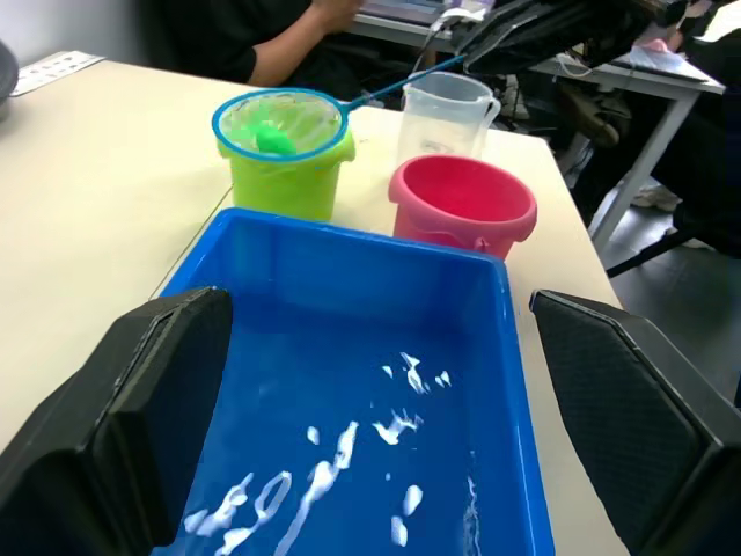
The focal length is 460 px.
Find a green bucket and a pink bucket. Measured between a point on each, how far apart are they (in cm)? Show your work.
Green bucket: at (266, 173), depth ~ 36.3 cm
Pink bucket: at (459, 202), depth ~ 41.5 cm
Difference in the image plane ~ 16.4 cm
Depth difference = 41.5 - 36.3 = 5.2 cm
Total distance = sqrt(difference in the image plane**2 + depth difference**2) = sqrt(16.4**2 + 5.2**2) = 17.2 cm
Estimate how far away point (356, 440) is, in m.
0.26
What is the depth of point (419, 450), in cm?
25.4
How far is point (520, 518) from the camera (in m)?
0.18
